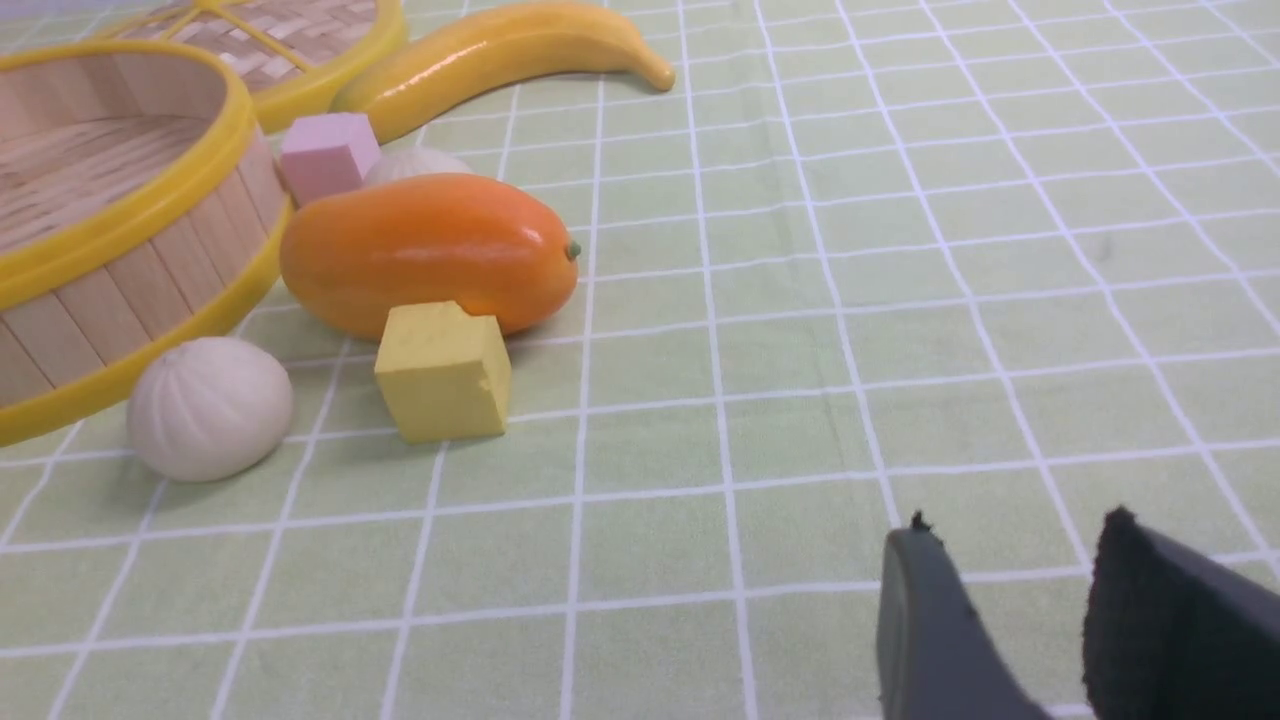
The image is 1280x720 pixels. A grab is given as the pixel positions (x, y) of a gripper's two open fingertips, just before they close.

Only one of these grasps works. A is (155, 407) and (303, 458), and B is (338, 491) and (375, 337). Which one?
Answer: A

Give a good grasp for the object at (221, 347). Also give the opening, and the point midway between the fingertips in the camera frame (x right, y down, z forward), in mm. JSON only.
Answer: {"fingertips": [[151, 514], [296, 357]], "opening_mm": 76, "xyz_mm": [-147, 18, 312]}

